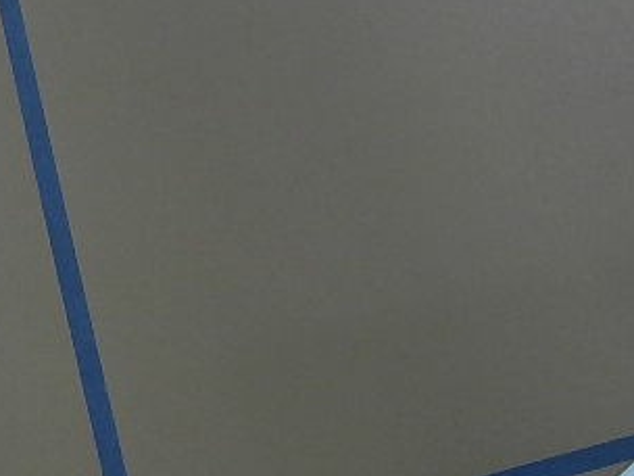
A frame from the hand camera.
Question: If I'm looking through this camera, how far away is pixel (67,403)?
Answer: about 409 millimeters

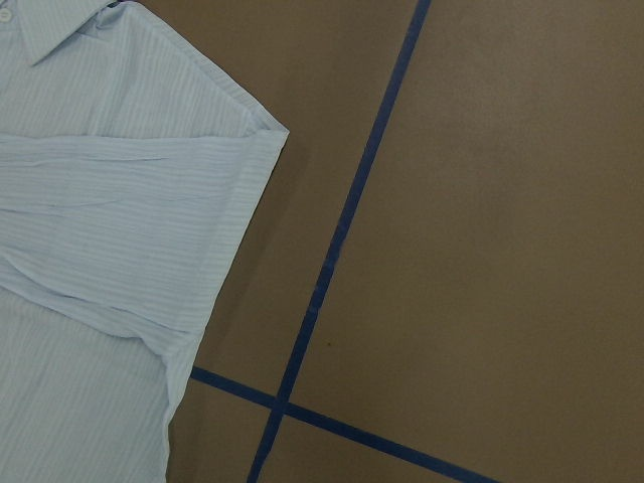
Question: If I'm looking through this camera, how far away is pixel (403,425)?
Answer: about 351 millimeters

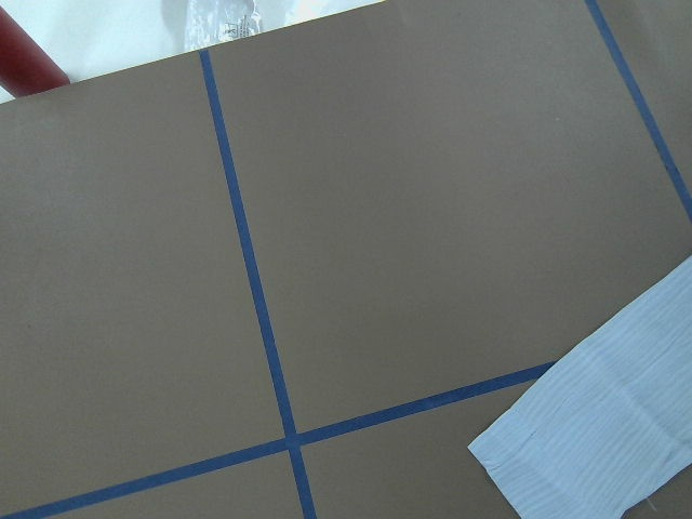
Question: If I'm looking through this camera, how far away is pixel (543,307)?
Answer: about 439 millimeters

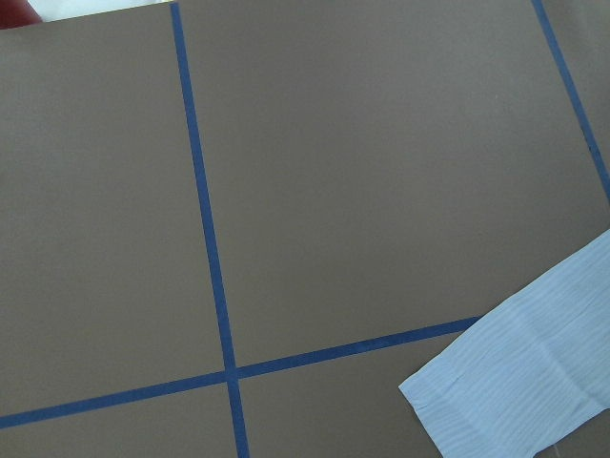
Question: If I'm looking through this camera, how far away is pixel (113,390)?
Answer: about 388 millimeters

